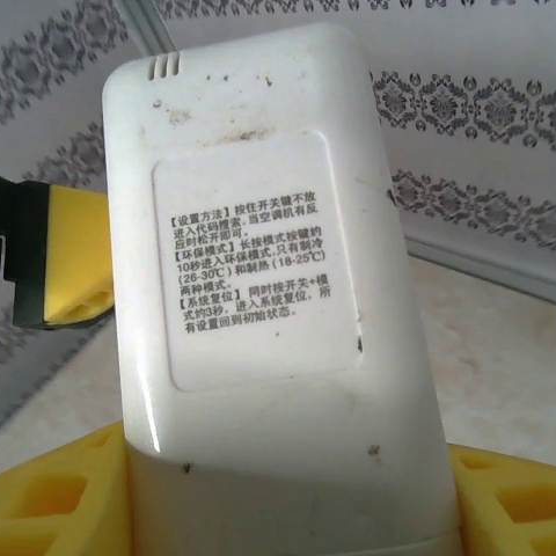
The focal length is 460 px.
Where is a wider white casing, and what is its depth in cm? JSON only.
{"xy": [282, 419], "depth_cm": 7.3}
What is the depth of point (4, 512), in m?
0.061
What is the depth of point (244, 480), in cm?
7.2
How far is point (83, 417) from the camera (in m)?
0.631
